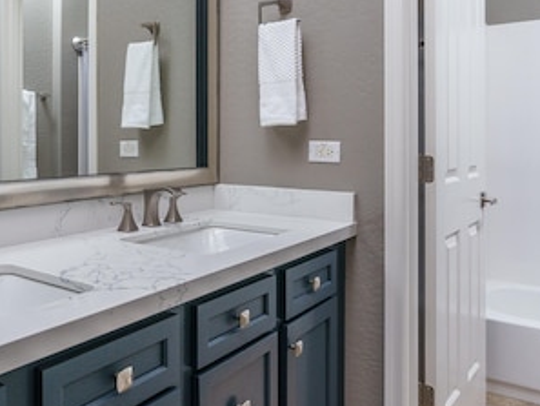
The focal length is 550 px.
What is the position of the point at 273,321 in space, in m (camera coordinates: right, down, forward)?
(0.00, 0.30, 1.49)

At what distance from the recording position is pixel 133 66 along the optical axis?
73.0 inches

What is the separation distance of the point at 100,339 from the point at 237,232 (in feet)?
3.14

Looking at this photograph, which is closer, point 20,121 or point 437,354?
point 20,121

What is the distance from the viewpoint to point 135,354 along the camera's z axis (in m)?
1.04

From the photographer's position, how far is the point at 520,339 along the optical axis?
265 cm

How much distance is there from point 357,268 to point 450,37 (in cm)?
85

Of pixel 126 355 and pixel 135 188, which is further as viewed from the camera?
pixel 135 188

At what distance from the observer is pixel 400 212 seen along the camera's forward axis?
1.77 meters

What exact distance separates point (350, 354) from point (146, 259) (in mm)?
912

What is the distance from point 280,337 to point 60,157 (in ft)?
2.65

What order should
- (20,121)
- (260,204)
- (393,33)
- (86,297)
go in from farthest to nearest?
1. (260,204)
2. (393,33)
3. (20,121)
4. (86,297)

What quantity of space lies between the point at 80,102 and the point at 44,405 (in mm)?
1031

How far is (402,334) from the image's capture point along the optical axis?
5.96ft

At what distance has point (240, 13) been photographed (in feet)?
6.63

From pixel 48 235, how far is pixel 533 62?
2.79 meters

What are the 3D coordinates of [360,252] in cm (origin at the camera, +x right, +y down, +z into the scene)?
(29, 15, 189)

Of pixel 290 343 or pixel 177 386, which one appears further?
pixel 290 343

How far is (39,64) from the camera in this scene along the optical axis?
4.89 feet

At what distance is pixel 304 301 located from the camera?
1645 millimetres

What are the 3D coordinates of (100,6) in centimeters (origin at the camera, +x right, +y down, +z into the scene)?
(-55, -64, 169)

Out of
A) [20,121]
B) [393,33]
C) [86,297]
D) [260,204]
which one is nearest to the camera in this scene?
[86,297]

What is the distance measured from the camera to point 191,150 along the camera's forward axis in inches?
81.1
